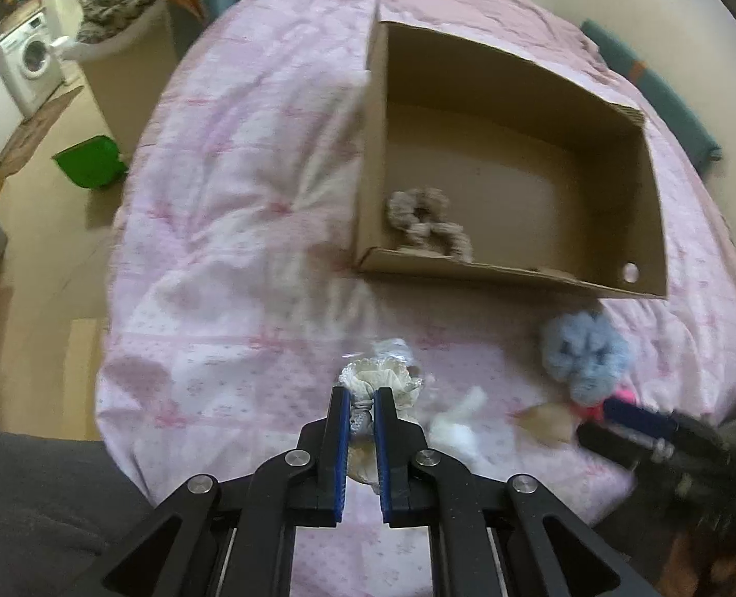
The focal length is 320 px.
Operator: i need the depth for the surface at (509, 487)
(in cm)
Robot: 6.3 centimetres
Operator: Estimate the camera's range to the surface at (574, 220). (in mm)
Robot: 292 millimetres
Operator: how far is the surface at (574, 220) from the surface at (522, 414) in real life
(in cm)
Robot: 22.0 centimetres
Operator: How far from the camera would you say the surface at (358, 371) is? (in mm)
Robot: 129 millimetres
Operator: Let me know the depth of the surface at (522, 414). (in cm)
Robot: 22.3 centimetres
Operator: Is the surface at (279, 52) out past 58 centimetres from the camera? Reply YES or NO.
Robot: NO
